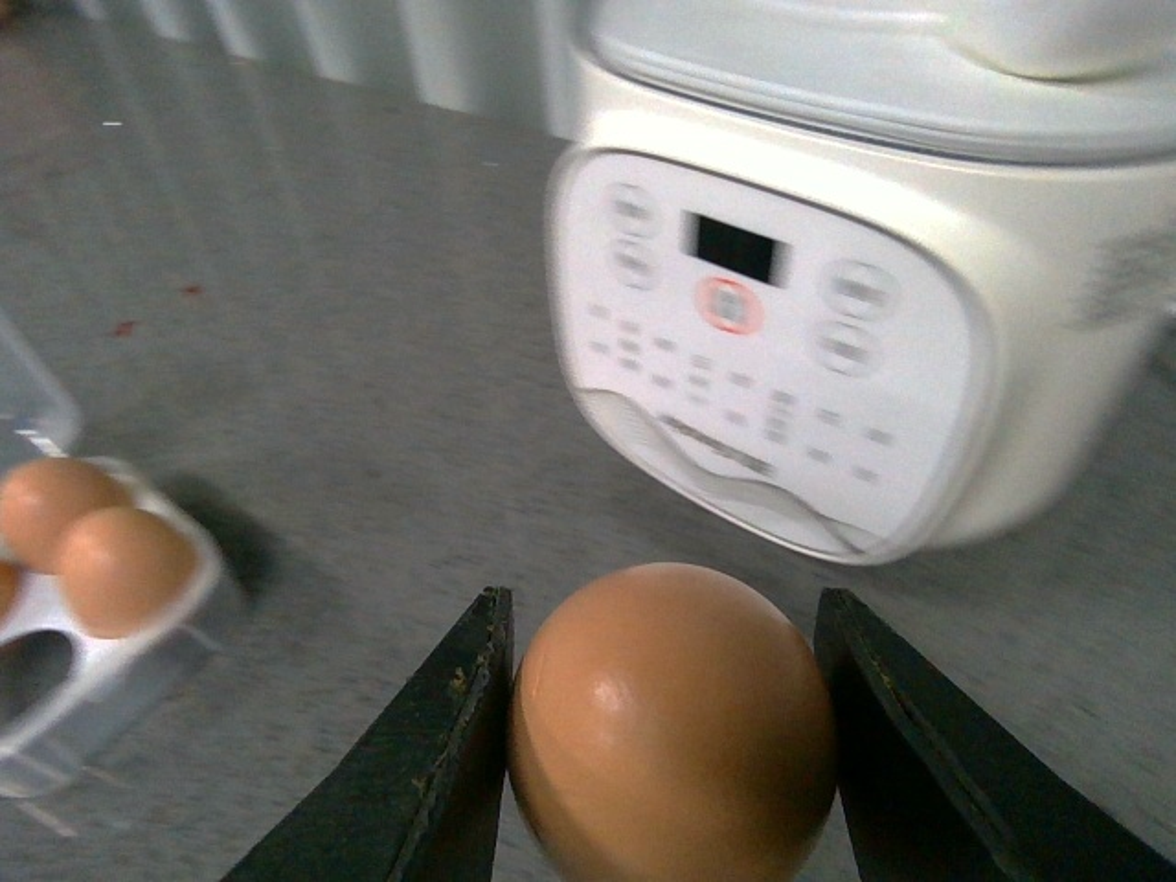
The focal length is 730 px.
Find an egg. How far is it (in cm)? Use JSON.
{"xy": [671, 754], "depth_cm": 7.5}
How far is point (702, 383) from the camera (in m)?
0.250
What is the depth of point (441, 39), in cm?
61.6
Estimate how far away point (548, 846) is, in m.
0.081
